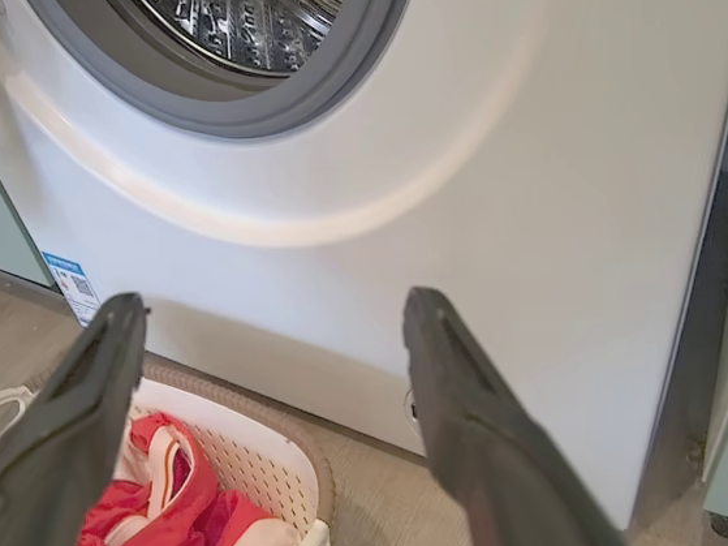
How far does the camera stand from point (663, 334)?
1.218 feet

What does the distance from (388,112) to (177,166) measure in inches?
7.72

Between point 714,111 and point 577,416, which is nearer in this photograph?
point 714,111

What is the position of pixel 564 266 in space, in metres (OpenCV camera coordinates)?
(0.107, -0.004, 0.366)

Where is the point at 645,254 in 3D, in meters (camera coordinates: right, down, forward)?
(0.139, -0.009, 0.341)

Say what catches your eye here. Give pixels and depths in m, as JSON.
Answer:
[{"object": "white washing machine", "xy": [581, 61], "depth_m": 0.285}]

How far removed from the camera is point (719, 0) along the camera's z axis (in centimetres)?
24.9

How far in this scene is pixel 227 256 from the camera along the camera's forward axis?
1.665 ft

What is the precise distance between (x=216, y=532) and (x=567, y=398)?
0.268m

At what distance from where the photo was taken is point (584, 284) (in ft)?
1.213

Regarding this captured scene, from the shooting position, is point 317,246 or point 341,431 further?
point 341,431

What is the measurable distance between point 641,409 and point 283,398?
1.053 ft

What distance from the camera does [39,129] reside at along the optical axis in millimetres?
512

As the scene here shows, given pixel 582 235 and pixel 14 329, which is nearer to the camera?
pixel 582 235

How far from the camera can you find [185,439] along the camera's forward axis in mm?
500

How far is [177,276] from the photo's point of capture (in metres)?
0.562

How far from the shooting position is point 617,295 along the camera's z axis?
365 mm
